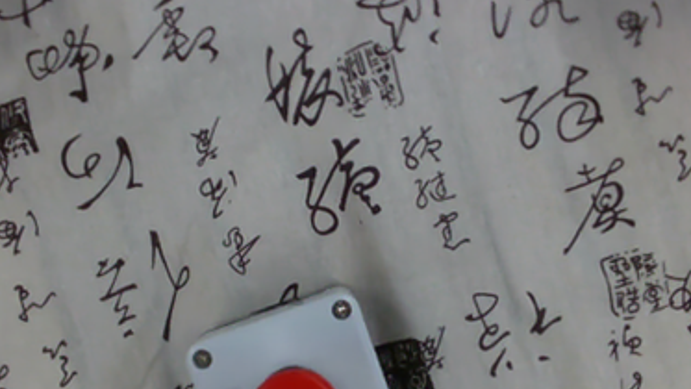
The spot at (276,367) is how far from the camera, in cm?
about 32.2 centimetres
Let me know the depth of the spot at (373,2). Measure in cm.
about 39.4 centimetres
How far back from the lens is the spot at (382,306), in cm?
about 38.8 centimetres
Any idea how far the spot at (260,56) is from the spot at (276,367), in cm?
about 15.0 centimetres
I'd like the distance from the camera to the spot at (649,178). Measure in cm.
about 39.4 centimetres
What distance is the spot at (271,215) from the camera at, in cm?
about 39.1 centimetres
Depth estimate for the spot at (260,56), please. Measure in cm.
about 39.2 centimetres
